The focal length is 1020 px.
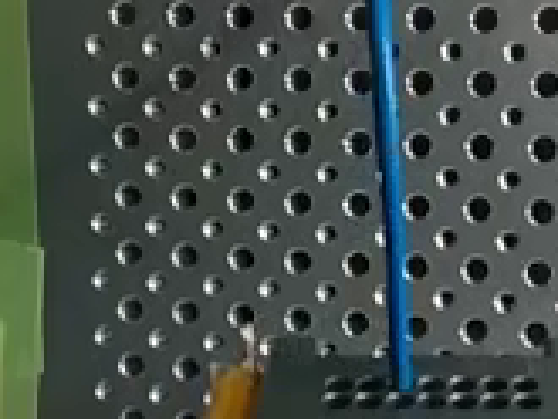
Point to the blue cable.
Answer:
[383,113]

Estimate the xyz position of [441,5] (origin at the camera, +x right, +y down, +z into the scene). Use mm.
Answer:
(51, -64, 320)

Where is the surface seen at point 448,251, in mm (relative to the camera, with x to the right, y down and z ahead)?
(55, 14, 327)

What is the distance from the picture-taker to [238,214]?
0.347 meters

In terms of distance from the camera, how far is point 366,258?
33.9 centimetres

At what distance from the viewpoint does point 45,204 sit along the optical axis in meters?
0.368

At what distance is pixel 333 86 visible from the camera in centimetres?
33.3

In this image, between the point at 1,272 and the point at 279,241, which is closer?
the point at 279,241

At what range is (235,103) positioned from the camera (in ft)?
1.125

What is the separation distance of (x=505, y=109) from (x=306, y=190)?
7.1 cm

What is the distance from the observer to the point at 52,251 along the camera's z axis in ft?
1.210

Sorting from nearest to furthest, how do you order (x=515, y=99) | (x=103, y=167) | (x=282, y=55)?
(x=515, y=99) → (x=282, y=55) → (x=103, y=167)

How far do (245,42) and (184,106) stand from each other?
0.098ft

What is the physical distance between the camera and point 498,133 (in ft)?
1.044

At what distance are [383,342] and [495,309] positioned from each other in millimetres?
40

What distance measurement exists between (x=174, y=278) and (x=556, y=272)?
5.11 inches

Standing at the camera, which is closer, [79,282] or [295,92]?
[295,92]

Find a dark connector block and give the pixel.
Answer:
(441, 393)

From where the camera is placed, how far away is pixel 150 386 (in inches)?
14.30
